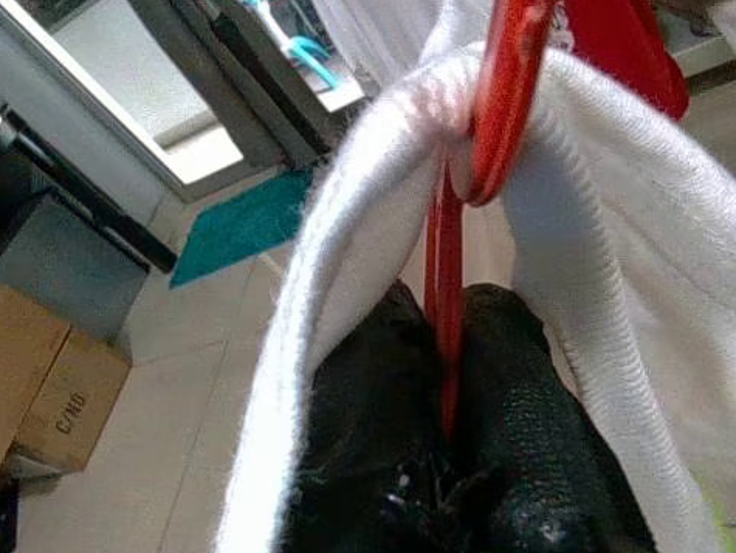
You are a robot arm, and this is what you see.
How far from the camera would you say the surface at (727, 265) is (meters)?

Its depth is about 0.106 m.

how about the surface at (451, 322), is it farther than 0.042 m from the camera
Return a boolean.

true

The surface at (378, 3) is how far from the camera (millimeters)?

684 mm.

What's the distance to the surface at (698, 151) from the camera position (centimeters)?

Approximately 9.2 cm.

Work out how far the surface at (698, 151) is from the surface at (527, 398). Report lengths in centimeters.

Around 5.3 cm.

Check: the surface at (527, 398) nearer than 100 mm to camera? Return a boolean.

true

